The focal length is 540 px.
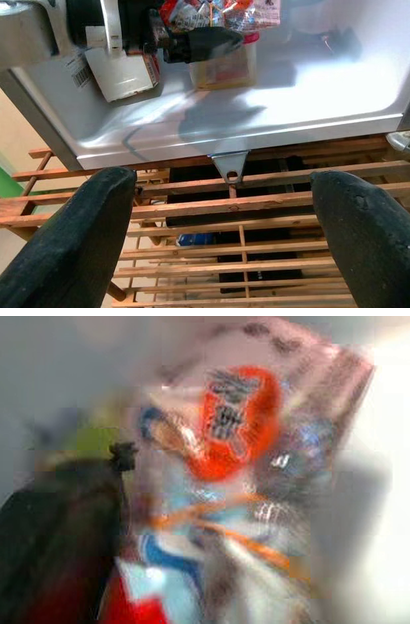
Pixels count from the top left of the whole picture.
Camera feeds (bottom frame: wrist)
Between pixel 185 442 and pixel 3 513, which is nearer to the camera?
pixel 3 513

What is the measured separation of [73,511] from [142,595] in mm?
25

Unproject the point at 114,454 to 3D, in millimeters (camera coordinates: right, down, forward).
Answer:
(-18, -3, 108)

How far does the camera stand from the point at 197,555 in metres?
0.10

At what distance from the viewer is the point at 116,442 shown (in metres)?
0.11

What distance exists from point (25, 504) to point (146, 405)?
38mm

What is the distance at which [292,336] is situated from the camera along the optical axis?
123mm

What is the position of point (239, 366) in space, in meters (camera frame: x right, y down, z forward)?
(0.007, -0.022, 0.113)

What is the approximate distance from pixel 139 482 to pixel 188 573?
0.02 meters

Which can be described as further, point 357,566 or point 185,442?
point 357,566

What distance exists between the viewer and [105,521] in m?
0.09

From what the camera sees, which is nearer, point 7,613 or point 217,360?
point 7,613

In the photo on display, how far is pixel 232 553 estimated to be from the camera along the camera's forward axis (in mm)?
103

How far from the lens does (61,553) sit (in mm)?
74

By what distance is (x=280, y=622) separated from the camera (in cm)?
10.4

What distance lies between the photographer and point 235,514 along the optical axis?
0.11m

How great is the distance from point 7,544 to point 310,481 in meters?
0.07

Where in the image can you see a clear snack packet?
(248,494)
